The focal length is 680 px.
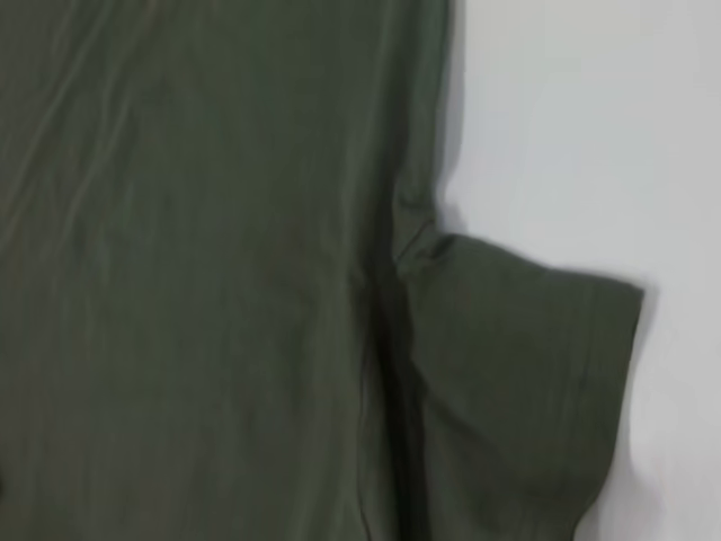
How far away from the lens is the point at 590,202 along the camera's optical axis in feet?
0.847

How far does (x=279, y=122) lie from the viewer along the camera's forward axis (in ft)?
1.152

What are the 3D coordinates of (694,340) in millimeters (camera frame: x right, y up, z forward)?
(108, -23, 228)

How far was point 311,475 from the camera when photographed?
0.936ft

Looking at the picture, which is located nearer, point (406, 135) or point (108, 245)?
point (406, 135)

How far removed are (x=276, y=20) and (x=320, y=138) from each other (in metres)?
0.085

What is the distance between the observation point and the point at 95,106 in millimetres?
438

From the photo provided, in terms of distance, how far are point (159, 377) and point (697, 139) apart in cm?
26.4

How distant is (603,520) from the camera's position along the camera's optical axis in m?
0.227

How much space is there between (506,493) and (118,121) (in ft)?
1.043

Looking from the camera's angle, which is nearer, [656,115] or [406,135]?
[656,115]

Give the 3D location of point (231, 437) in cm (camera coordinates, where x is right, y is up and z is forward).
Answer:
(-6.2, -7.5, 31.2)

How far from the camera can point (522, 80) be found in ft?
0.942

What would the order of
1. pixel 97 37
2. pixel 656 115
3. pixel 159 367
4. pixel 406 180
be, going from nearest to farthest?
pixel 656 115
pixel 406 180
pixel 159 367
pixel 97 37

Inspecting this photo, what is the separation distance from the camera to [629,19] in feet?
0.889

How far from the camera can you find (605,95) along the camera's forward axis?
10.53 inches

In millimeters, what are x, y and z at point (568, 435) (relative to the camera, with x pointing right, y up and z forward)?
(69, -57, 238)

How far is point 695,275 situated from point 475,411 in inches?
3.55

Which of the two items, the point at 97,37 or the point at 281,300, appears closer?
the point at 281,300

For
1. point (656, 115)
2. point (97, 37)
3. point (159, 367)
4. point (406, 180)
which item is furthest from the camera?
point (97, 37)

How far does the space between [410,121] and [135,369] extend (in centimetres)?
18.9

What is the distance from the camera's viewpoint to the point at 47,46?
48.8cm

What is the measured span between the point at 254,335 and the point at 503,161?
139 millimetres
